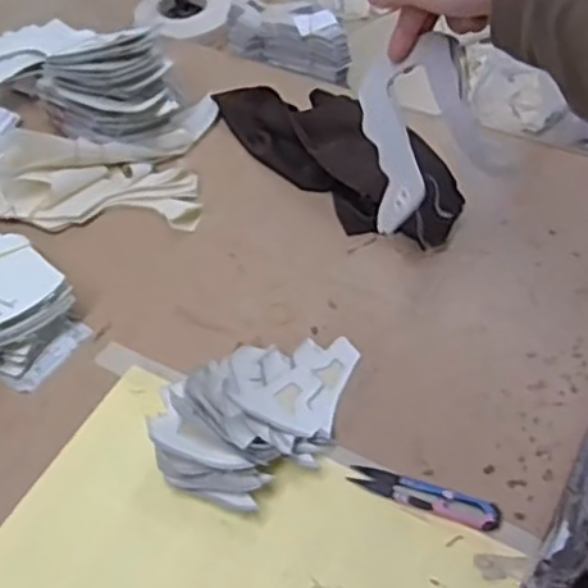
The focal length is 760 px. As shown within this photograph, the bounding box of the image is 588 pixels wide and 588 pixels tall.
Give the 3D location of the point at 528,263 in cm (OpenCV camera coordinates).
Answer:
(19.0, -2.3, 63.1)

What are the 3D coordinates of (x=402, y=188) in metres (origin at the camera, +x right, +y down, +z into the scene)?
(0.072, -0.069, 0.519)

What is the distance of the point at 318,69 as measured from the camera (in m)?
0.798

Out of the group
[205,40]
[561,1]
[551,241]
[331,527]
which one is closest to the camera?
[561,1]

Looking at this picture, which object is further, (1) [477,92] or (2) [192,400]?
(1) [477,92]

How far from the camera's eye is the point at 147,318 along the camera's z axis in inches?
23.88

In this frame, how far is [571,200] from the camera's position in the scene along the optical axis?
26.39 inches

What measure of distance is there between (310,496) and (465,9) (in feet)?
1.022

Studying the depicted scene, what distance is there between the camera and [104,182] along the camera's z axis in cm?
68.7

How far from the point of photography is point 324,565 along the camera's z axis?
473 millimetres

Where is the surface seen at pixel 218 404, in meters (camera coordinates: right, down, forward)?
(-0.051, 0.075, 0.507)

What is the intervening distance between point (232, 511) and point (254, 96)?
40.6 cm

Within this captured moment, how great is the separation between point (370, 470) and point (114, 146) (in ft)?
1.225

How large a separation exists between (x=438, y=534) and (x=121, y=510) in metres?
0.211

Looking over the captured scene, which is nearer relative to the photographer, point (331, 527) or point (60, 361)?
point (331, 527)

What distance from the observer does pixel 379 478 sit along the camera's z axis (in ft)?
1.664

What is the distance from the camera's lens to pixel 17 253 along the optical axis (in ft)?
1.986

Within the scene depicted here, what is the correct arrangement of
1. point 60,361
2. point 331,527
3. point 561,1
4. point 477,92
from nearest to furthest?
point 561,1 → point 331,527 → point 60,361 → point 477,92

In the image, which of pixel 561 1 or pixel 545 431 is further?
pixel 545 431

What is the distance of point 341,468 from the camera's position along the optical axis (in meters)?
0.513

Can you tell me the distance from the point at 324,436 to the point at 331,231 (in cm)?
20.2

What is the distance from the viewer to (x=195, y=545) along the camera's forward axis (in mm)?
485

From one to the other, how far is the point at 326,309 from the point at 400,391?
3.59 inches
